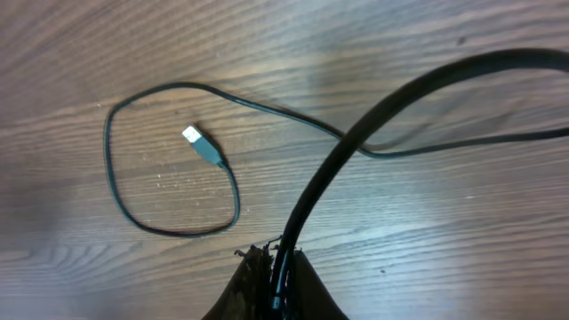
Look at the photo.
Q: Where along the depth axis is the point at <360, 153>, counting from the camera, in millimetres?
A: 242 millimetres.
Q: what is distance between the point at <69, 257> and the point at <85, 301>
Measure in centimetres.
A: 8.0 centimetres.
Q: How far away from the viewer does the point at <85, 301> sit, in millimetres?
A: 404 millimetres.
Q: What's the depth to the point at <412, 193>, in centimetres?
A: 24.5 centimetres.
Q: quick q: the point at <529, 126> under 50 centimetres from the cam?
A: Yes.
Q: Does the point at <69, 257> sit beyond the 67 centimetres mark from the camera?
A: No.
